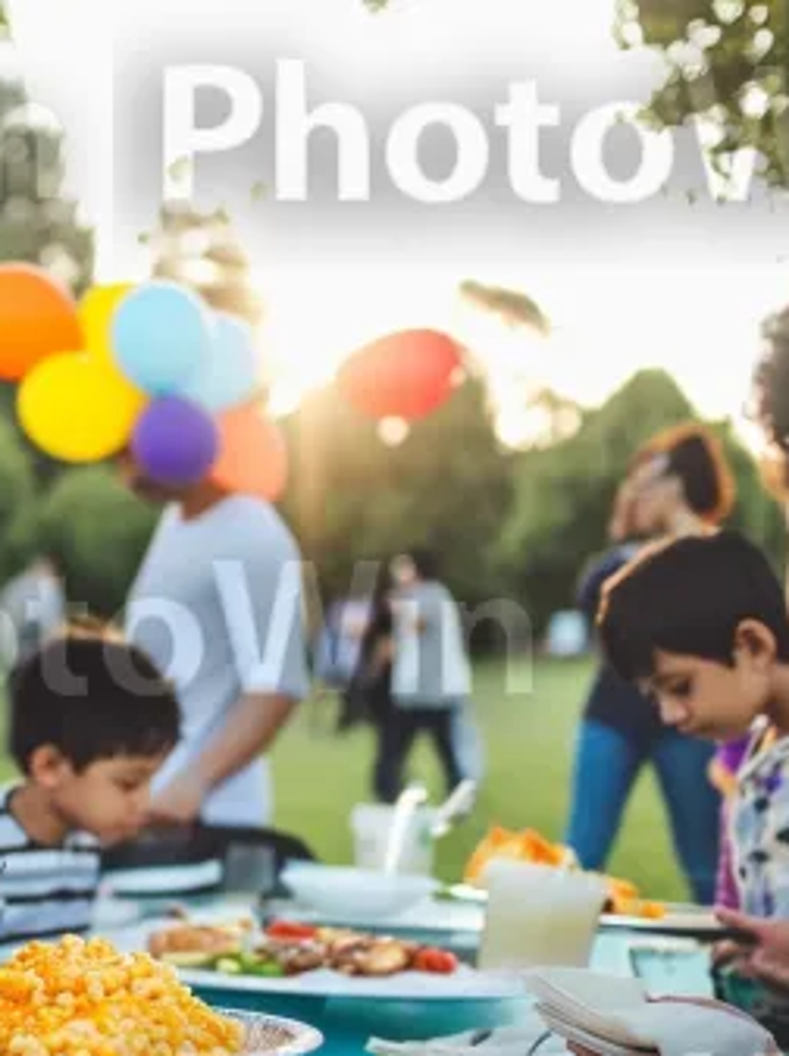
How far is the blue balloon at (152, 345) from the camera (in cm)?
543.8
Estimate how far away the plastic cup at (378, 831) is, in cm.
395.5
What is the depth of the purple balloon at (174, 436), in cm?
530.1
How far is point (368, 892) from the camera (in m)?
3.291
